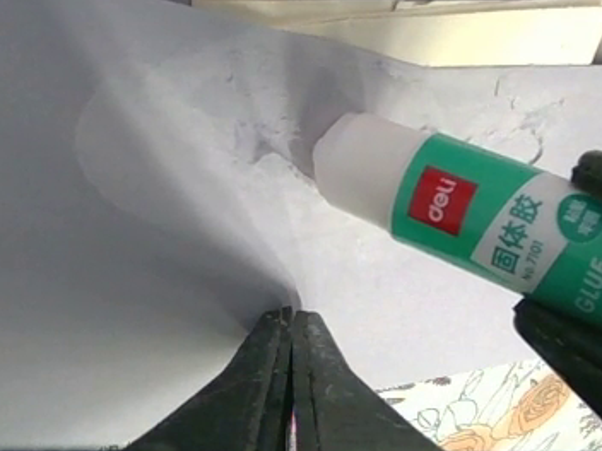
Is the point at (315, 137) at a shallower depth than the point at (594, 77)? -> Yes.
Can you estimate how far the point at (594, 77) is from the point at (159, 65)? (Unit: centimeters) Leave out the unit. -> 10
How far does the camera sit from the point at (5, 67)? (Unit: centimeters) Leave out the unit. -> 10
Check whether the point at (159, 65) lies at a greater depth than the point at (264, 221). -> No.
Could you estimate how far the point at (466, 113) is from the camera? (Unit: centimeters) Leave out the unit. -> 15
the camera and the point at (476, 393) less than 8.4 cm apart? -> No.
